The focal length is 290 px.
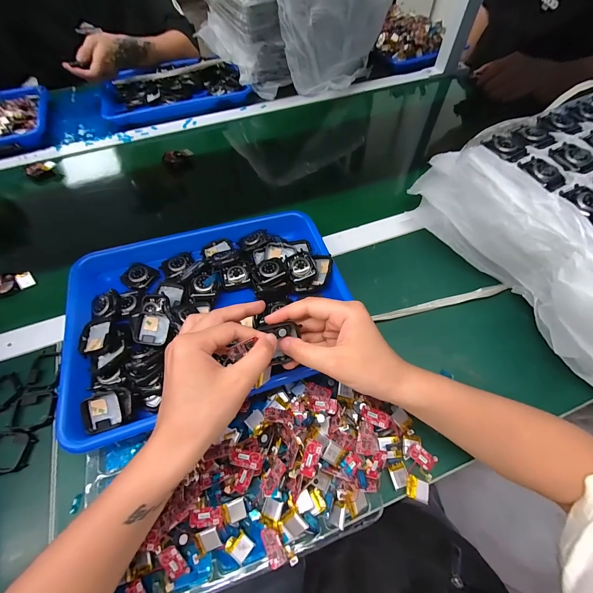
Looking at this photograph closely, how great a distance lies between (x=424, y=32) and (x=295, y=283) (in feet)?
2.551

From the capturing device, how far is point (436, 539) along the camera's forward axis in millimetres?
346

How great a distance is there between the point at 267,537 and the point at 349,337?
18.9cm

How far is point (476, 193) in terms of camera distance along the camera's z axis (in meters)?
0.352

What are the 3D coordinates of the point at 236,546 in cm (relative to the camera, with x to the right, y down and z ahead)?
(-5.3, 22.0, 25.6)

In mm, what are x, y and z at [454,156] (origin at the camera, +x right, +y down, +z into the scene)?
(203, -179, 373)

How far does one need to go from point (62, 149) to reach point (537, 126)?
0.814 m

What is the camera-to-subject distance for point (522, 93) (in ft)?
1.983

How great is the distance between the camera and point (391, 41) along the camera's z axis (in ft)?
2.337

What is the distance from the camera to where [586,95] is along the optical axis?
38.5cm

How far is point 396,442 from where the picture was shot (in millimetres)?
288

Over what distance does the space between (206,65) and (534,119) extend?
716mm

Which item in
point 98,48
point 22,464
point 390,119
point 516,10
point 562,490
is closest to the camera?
point 562,490

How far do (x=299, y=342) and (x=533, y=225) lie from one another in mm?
276

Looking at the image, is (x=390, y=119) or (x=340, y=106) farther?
(x=390, y=119)

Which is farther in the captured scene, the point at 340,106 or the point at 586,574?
the point at 340,106

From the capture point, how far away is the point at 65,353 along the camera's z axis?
1.024 ft

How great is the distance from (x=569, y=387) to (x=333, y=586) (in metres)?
0.349

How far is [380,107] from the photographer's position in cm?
154.9

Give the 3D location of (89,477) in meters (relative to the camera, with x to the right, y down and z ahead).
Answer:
(-0.201, 0.176, 0.283)

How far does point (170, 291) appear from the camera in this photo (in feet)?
1.192

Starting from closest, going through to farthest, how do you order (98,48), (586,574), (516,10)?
(586,574)
(98,48)
(516,10)

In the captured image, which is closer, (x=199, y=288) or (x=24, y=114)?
(x=199, y=288)
